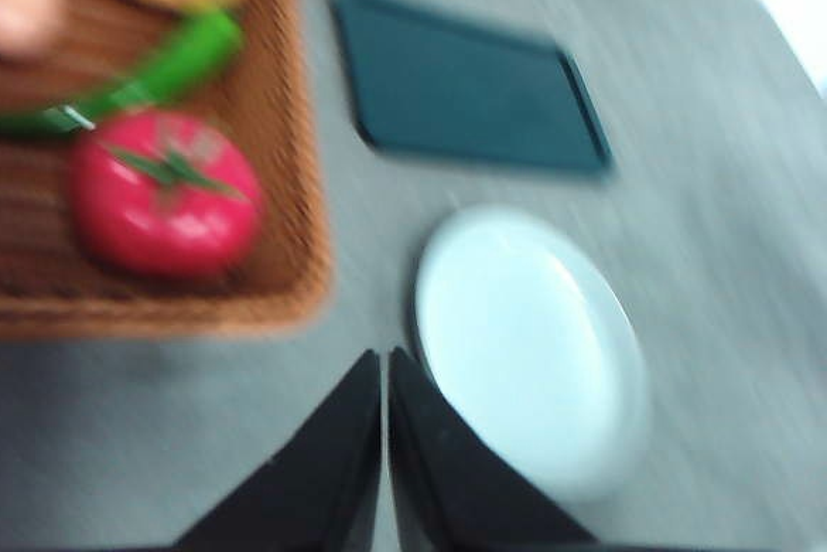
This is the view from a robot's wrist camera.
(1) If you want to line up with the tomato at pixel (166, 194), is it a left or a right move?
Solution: left
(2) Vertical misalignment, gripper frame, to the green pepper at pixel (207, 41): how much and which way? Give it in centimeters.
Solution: 3.4 cm up
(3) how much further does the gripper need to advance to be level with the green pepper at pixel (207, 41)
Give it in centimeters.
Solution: 26.9 cm
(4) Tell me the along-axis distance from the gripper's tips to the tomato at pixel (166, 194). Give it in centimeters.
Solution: 15.1 cm
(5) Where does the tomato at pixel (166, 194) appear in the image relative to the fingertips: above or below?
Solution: above
